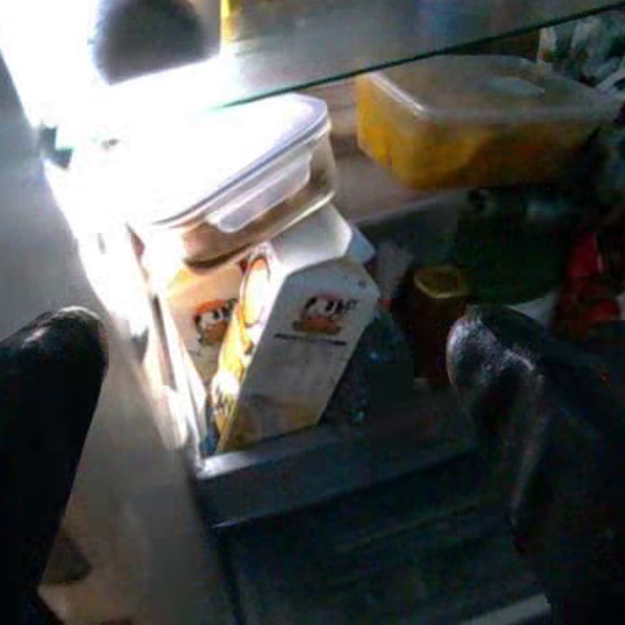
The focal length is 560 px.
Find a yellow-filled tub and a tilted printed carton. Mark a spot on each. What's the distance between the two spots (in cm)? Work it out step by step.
Yellow-filled tub: pixel (471, 115), depth ~ 35.1 cm
Tilted printed carton: pixel (287, 331), depth ~ 36.2 cm
Difference in the image plane ~ 17.9 cm
Depth difference = 36.2 - 35.1 = 1.1 cm
Distance = sqrt(difference in the image plane**2 + depth difference**2) = sqrt(17.9**2 + 1.1**2) = 17.9 cm
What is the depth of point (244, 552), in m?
0.465
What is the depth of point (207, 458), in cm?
41.2
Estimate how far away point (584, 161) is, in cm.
40.5
